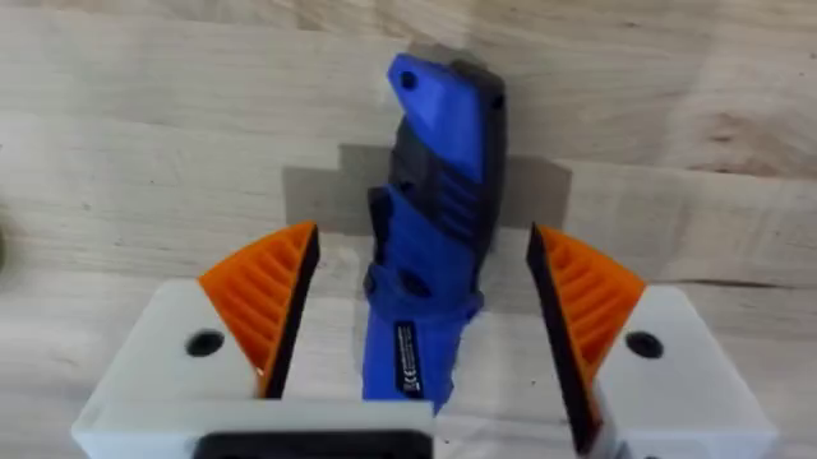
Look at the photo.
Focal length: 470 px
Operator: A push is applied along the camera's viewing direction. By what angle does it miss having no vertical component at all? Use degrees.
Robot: 59°.
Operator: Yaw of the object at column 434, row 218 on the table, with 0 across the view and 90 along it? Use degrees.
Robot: 86°.
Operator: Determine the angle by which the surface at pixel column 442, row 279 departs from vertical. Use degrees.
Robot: 80°.
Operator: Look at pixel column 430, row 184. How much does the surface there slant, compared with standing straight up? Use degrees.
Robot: 75°.
